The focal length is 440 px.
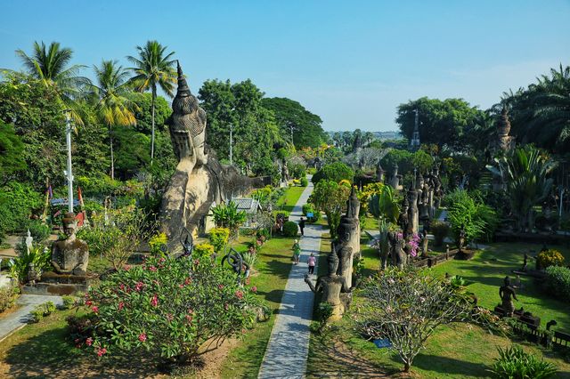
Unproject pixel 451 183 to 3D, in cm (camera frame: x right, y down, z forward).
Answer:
(1824, -63, 4794)

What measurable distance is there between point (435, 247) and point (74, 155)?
24789 millimetres

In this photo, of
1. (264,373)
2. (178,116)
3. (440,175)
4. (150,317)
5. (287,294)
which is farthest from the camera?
(440,175)

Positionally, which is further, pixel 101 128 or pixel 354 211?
pixel 101 128

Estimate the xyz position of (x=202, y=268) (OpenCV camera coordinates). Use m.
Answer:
(-2.07, 1.98, 11.03)

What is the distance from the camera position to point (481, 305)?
51.7 ft

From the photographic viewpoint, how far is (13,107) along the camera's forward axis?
2589 cm

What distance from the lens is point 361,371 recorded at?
35.7ft

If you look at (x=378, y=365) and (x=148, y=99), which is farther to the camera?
(x=148, y=99)

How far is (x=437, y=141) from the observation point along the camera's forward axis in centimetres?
7762

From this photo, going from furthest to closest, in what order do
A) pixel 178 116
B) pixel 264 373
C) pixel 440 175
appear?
pixel 440 175
pixel 178 116
pixel 264 373

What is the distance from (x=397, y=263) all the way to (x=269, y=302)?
196 inches

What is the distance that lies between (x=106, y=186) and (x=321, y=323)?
79.8 ft

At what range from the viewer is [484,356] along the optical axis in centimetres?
1193

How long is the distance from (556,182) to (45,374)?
37.9 meters

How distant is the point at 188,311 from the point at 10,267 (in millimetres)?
10072

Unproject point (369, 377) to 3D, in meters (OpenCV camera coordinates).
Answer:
(2.03, 4.55, 10.59)

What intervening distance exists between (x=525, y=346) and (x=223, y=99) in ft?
133

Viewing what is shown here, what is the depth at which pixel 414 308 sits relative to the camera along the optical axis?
1043cm

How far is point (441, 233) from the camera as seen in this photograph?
2492 cm

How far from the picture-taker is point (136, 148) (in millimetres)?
42781

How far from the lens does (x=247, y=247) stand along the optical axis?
23578mm

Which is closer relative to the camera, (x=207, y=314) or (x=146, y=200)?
(x=207, y=314)
